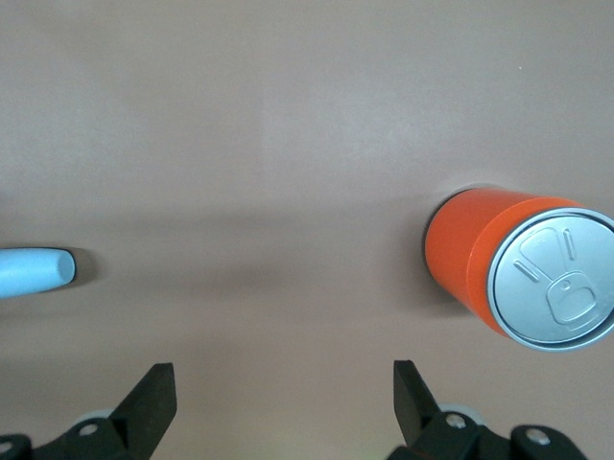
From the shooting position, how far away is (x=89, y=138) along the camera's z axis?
58.1 centimetres

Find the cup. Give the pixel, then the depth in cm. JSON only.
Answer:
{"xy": [34, 271], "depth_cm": 54.5}

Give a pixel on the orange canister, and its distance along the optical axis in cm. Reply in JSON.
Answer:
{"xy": [524, 273], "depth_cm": 40.5}

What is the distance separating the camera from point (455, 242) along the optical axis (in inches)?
19.23

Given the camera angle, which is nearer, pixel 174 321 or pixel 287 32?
pixel 287 32

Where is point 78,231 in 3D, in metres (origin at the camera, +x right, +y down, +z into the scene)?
(-0.382, 0.000, 0.608)

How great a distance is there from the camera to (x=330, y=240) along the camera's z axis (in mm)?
607

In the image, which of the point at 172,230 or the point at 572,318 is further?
the point at 172,230

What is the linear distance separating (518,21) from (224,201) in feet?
1.711

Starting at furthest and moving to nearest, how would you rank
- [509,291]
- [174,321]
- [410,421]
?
[174,321], [509,291], [410,421]

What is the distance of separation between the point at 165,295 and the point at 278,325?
0.650 ft

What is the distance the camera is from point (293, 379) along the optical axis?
0.653 meters

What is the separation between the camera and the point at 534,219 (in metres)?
0.395

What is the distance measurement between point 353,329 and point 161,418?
524 mm

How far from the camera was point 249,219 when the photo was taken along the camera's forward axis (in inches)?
23.69

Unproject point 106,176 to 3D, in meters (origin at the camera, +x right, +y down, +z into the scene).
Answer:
(-0.326, -0.088, 0.592)

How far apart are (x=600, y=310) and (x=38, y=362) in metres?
0.854

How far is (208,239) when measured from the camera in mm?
608

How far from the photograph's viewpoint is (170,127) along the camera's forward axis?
577 millimetres
